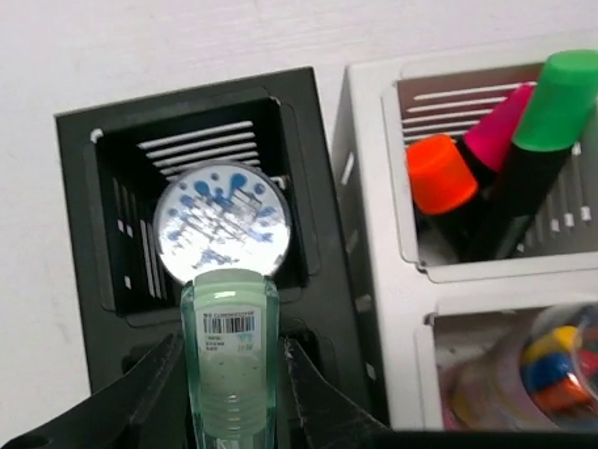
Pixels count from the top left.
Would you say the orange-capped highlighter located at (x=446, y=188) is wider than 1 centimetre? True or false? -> true
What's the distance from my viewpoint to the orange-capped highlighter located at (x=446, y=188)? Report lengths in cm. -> Close to 22 centimetres.
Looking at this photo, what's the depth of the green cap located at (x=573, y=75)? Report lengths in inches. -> Estimated at 7 inches.
